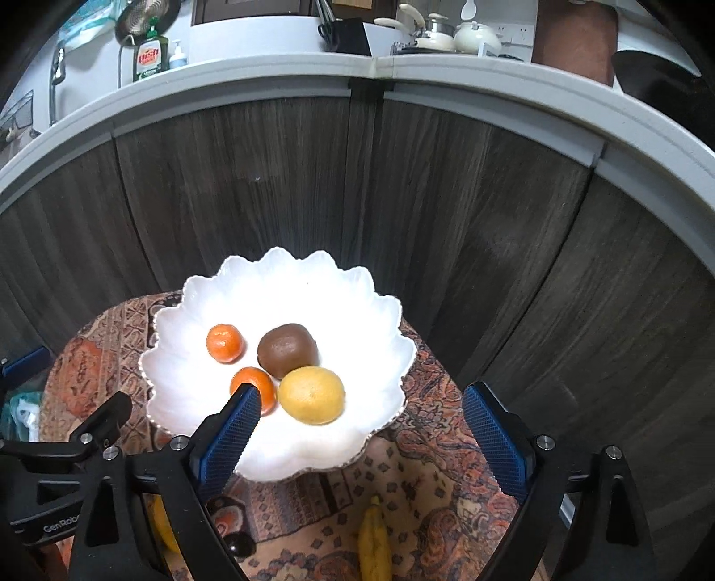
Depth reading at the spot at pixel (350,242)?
approximately 59.3 centimeters
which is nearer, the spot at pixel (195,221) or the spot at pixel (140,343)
the spot at pixel (140,343)
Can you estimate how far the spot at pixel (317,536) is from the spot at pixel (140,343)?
approximately 33.2 centimeters
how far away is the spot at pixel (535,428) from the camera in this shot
approximately 28.0 centimeters
